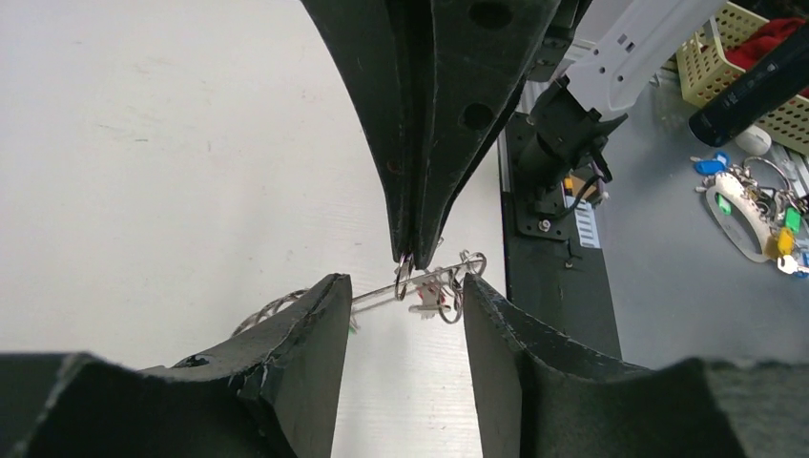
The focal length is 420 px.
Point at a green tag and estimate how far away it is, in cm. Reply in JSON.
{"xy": [723, 202], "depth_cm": 60.5}
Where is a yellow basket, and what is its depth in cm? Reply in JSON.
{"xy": [709, 73], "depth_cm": 65.3}
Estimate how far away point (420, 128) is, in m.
0.118
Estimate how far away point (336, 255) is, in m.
0.433
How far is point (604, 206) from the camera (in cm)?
55.2
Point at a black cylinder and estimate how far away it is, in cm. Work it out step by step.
Pixel: (771, 83)
Edges: (746, 73), (775, 108)
Apparent span = sqrt((775 - 746)**2 + (108 - 73)**2) = 45 px
Real span ~ 6.6 cm
Distance = focal length * real span / apparent span = 420 * 6.6 / 45 = 61.6 cm
